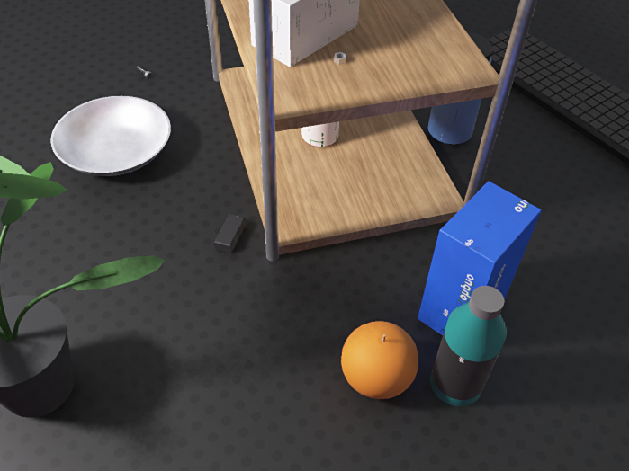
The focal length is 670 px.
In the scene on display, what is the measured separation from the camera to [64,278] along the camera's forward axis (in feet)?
2.691

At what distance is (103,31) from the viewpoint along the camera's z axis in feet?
3.846

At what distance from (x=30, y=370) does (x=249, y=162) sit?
42.4 centimetres

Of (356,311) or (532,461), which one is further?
(356,311)

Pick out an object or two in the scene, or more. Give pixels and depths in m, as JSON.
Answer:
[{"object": "bowl", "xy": [111, 135], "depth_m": 0.988}, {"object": "block", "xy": [229, 233], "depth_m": 0.852}, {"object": "box", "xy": [477, 252], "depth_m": 0.653}, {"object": "bottle", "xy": [469, 348], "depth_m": 0.635}]

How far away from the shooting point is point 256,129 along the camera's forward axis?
985mm

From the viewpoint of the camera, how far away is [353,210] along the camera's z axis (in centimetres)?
88.3

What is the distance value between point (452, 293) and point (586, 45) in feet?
2.272

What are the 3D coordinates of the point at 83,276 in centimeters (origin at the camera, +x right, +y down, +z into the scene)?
(-21.3, 3.8, 61.6)

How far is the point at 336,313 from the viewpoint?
79.5cm

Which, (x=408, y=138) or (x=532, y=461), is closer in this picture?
(x=532, y=461)

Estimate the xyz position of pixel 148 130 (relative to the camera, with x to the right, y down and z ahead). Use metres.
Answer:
(-0.245, -0.154, 0.987)

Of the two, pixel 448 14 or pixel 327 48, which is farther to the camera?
pixel 448 14

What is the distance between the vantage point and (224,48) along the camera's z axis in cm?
114.7

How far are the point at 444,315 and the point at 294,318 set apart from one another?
17.5 cm

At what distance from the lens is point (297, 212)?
87.8cm

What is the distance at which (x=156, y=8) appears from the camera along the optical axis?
4.014 feet

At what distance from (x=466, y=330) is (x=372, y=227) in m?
0.262
